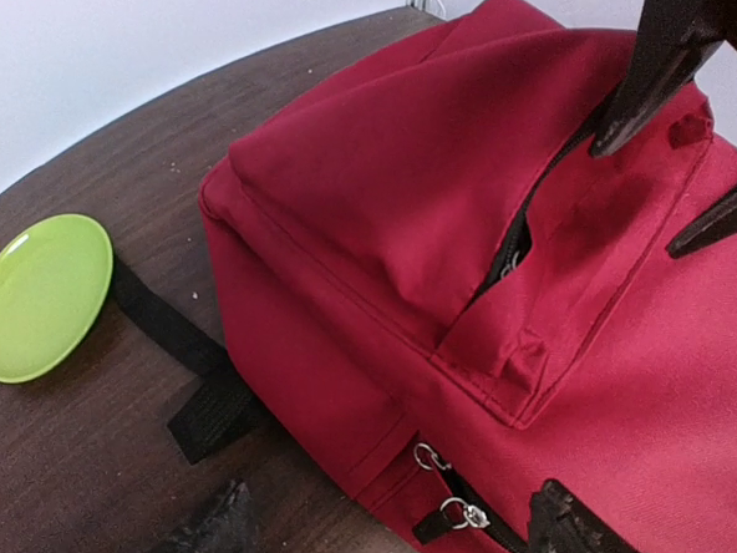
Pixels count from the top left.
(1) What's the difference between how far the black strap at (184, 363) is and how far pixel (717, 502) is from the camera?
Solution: approximately 14.2 cm
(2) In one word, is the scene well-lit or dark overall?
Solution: Well-lit
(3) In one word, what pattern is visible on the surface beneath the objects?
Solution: Woodgrain
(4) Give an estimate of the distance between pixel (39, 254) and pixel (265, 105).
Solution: approximately 26.7 cm
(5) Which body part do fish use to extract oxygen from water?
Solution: Their gills
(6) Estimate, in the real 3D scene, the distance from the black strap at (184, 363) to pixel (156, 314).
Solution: approximately 4.6 cm
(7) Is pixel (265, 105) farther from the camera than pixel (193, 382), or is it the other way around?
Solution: pixel (265, 105)
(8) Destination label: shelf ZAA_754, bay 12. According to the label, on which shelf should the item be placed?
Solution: Shelf ZAA_754
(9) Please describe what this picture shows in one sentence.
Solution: A red backpack with black zips and a black strap lies on a dark brown wooden surface beside a green plate, with dark gripper fingers visible at the edges.
